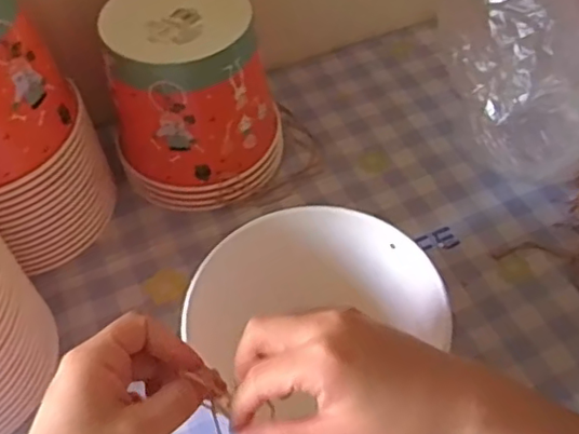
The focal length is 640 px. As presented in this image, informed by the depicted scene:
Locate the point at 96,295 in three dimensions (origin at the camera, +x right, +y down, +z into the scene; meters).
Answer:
(-0.166, 0.067, 0.560)

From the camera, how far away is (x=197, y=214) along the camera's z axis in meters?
0.62

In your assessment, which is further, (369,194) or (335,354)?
(369,194)

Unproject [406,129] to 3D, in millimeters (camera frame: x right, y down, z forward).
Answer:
(124, -93, 665)

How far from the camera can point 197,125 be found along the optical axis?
0.55 meters

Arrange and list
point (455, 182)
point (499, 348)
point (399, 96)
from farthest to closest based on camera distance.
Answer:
point (399, 96) → point (455, 182) → point (499, 348)

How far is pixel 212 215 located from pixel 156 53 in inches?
6.57

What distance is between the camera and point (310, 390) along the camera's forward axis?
0.31m

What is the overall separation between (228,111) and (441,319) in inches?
10.31

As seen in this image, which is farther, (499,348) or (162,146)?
(162,146)

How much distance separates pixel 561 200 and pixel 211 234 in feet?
1.09

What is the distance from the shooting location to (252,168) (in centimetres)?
60.8

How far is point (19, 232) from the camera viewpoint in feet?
1.74

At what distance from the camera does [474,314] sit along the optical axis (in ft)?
1.74

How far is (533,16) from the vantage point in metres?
0.52

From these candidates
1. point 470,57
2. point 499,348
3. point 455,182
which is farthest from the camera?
point 455,182

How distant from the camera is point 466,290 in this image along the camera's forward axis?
544 mm

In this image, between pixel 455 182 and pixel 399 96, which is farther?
pixel 399 96

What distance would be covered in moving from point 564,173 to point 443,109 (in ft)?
0.51

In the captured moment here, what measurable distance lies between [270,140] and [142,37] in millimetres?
154

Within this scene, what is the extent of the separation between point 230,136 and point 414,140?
202 mm

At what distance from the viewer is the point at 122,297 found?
56.3 centimetres

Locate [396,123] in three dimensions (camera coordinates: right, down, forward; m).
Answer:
(0.115, -0.100, 0.671)
